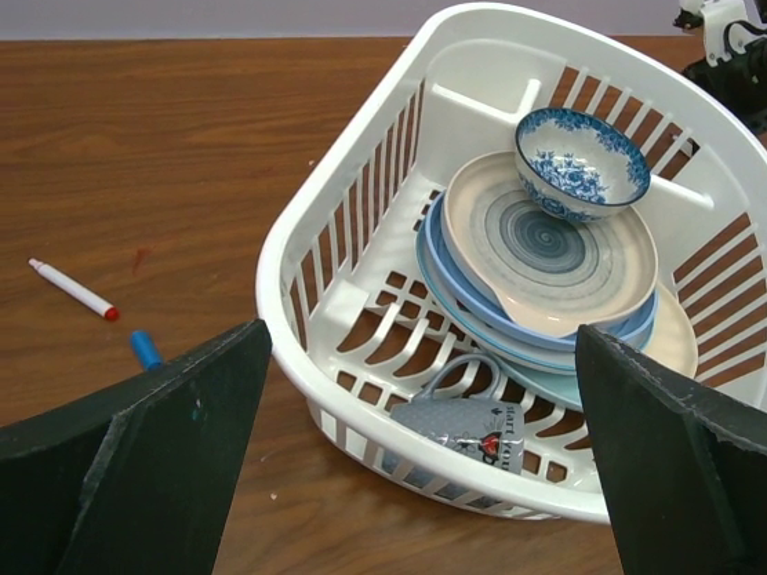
### Using clock directions with 12 straight ahead, is the blue floral bowl @ column 584, row 171 nearer 9 o'clock or 3 o'clock for someone behind the camera facing the same way?
3 o'clock

### Should an alarm that triggers when the small blue cap @ column 142, row 344 is left of the gripper in the camera view stay silent?
No

### If a hook dragged the small blue cap @ column 142, row 344 horizontally until it lined up with the picture's centre, would it move right or left?
Right

